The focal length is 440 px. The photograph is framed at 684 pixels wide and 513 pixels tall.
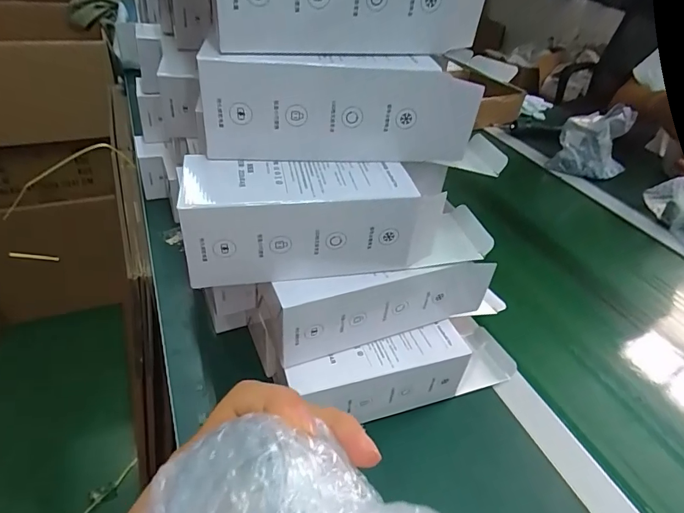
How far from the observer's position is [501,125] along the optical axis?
991mm

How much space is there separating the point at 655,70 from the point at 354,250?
106.7 centimetres

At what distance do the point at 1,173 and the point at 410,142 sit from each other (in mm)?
1131

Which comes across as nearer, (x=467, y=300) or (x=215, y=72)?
(x=215, y=72)

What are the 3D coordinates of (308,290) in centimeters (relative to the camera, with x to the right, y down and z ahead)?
(-2.6, 2.7, 34.2)

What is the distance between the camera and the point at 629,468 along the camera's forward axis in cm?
39.4

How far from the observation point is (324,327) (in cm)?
34.0

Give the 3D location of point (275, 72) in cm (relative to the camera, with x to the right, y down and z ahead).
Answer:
(-4.4, -12.1, 28.7)

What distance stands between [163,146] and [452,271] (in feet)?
1.54

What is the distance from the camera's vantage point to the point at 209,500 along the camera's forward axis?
149 millimetres

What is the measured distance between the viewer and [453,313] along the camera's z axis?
15.81 inches

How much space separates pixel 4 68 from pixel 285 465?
1.48 metres

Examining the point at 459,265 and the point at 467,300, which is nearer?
the point at 459,265

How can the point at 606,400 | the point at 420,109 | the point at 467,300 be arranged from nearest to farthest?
1. the point at 420,109
2. the point at 467,300
3. the point at 606,400

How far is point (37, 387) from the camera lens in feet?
4.33

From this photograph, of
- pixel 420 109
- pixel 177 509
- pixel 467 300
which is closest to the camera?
pixel 177 509

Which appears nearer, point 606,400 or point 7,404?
point 606,400

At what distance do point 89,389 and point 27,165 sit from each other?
717 mm

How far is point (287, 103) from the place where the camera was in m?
0.30

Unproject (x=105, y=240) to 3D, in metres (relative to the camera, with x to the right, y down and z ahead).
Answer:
(-0.685, -0.045, 1.266)

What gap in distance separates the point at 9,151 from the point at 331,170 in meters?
1.02

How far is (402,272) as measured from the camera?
34.7 cm

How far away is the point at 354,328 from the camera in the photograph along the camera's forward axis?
35.6 cm
